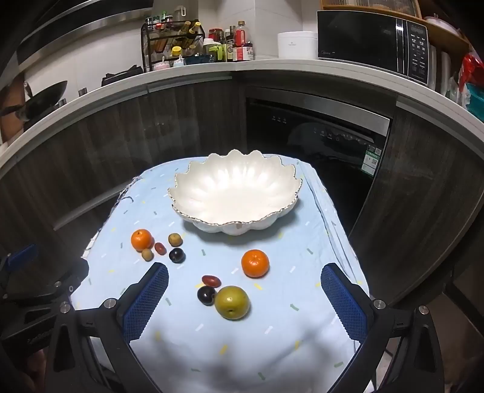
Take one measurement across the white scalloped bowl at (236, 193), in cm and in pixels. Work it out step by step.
Real size ≈ 27.1 cm
Edge pixels: (173, 203), (301, 180)
Size in the image = √((301 − 173)² + (203 − 180)²) = 130 px
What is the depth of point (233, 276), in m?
0.291
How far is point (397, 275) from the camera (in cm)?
44.4
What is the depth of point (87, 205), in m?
0.549
